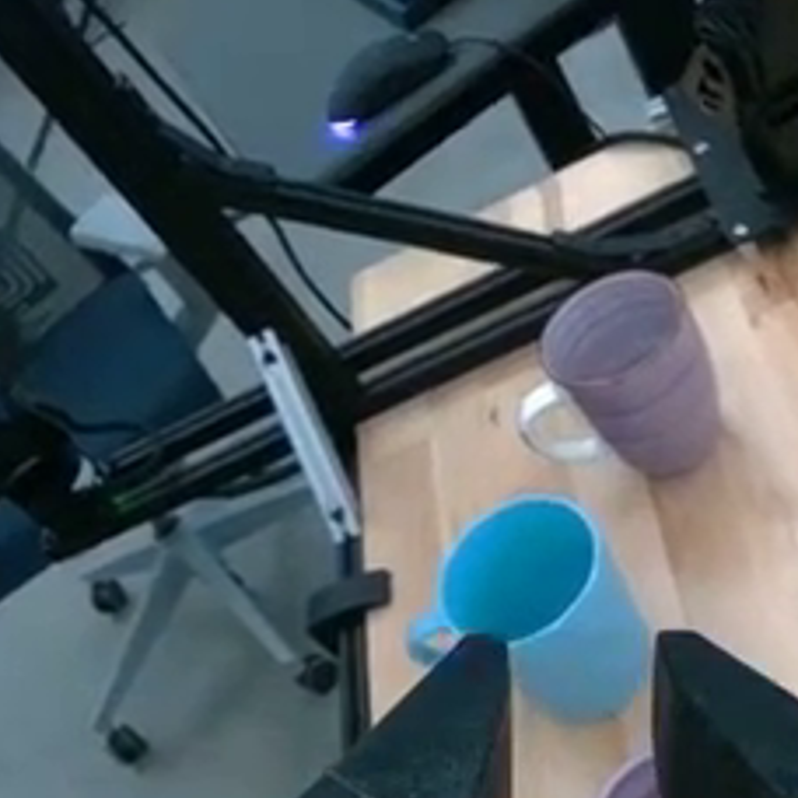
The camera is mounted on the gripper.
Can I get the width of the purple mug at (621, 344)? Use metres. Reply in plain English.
0.092 m, roughly.
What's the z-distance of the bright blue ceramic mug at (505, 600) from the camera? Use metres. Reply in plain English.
Somewhere near 0.597 m.
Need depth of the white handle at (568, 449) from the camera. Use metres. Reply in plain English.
The depth is 0.672 m.
